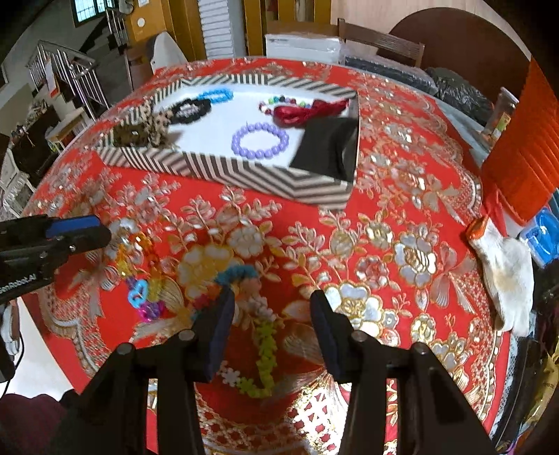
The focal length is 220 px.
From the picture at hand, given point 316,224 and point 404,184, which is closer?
point 316,224

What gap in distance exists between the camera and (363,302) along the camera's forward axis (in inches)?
5.54

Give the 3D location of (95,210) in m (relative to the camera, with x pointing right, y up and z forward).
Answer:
(-0.214, 0.035, 0.196)

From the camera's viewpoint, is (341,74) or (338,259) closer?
(338,259)

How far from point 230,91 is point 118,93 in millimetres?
2590

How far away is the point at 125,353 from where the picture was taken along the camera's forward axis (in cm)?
6.1

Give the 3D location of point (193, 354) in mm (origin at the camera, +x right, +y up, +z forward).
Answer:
(-29, -44, 69)

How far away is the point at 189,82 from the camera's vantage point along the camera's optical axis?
12.24 inches

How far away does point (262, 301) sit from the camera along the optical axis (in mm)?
144

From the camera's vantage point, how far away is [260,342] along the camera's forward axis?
129 millimetres

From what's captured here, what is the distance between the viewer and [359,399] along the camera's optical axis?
0.045m

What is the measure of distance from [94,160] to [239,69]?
409mm

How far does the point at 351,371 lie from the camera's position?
61 mm

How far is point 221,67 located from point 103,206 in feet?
1.658

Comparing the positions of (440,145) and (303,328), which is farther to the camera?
(440,145)

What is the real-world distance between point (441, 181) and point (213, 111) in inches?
13.37

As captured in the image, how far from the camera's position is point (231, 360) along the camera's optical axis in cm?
12.4

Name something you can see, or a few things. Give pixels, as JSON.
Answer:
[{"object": "fuzzy multicolored bracelet", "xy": [259, 333]}]
